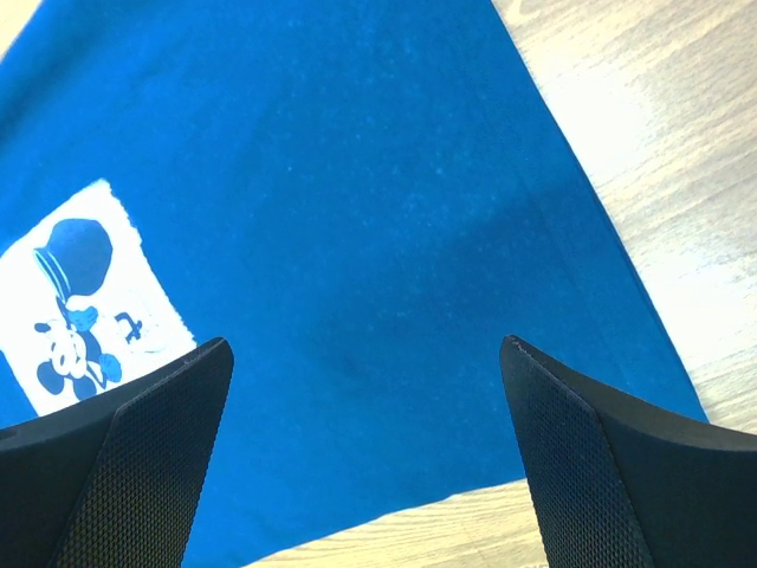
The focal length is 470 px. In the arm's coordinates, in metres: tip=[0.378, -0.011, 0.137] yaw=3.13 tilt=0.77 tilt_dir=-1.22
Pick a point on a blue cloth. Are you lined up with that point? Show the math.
Blue cloth: pixel (350, 184)
Spot straight below the gripper: (440, 288)
Offset right in the picture: about -0.052 m
Offset up in the picture: about 0.059 m
Picture right, in the arm's axes = (cos(yaw), sin(yaw)) = (cos(3.13), sin(3.13)) = (-1.000, 0.012)
Picture up, in the arm's axes = (-sin(yaw), cos(yaw)) = (-0.012, -1.000)
Move = offset right * picture right + offset up * picture up = -0.052 * (-1.000, 0.012) + 0.059 * (-0.012, -1.000) = (0.051, -0.060) m
Goal = tip + move = (0.378, -0.011) + (0.051, -0.060) = (0.429, -0.071) m
Length of the move = sqrt(0.051^2 + (-0.060)^2) = 0.079 m
Lined up (within 0.02 m)? 0.079 >= 0.02, so no
